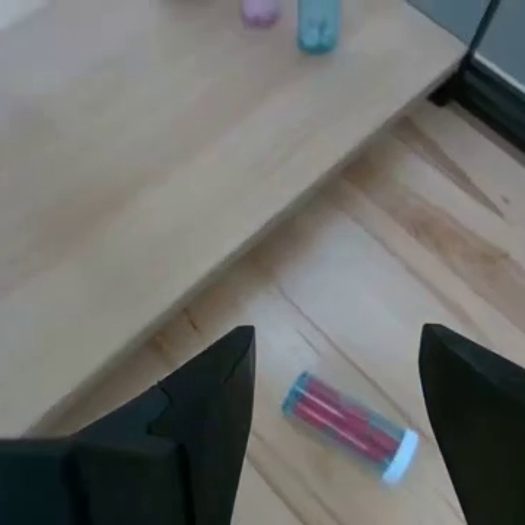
Query: Determine whether the gripper is lined up with the small vial @ [355, 428] to a tolerance of 5 centimeters.
Result: no
Query: If the end effector travels 6 centimeters straight along where it's pointed, does it stop short of the small vial @ [355, 428]?
Result: yes
